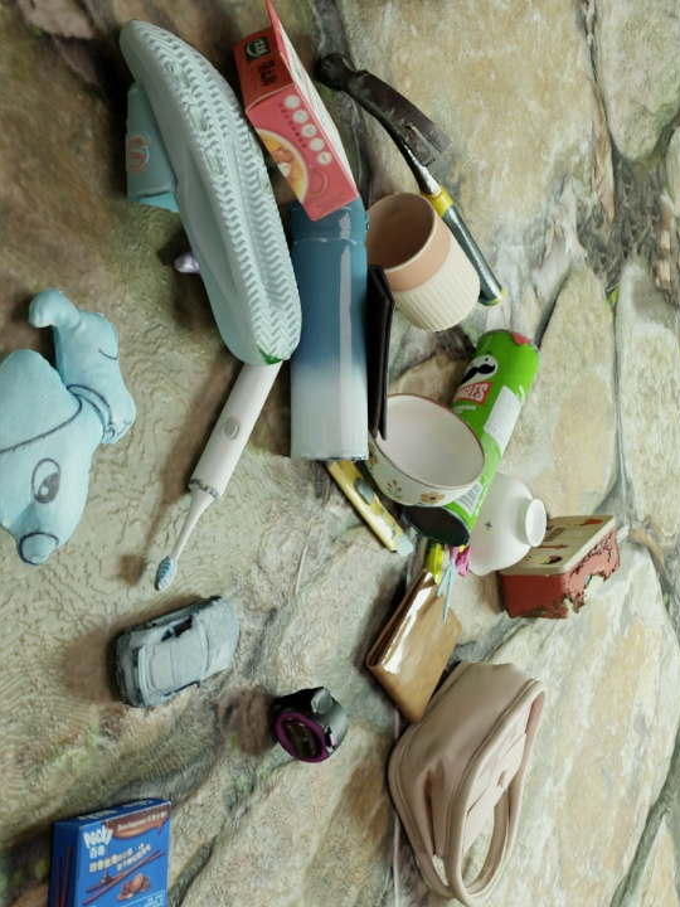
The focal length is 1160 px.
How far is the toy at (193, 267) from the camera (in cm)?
85.6
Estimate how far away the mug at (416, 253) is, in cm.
104.7
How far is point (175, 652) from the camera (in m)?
0.79
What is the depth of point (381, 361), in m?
0.95
